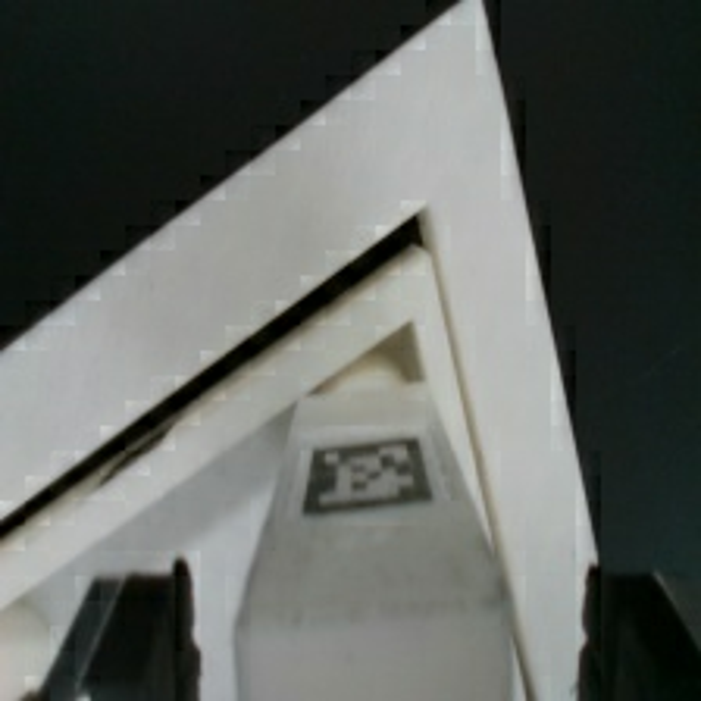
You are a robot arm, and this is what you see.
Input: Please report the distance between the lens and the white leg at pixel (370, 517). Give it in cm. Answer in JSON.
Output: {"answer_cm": 7.3}
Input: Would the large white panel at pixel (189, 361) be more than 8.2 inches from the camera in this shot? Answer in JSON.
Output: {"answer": false}
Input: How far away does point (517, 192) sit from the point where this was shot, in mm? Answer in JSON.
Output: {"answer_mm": 108}
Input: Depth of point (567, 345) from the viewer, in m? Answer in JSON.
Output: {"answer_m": 0.140}
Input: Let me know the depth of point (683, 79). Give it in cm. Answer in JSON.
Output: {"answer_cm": 13.4}
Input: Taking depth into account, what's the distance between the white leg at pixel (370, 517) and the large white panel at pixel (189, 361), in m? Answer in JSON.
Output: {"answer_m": 0.056}
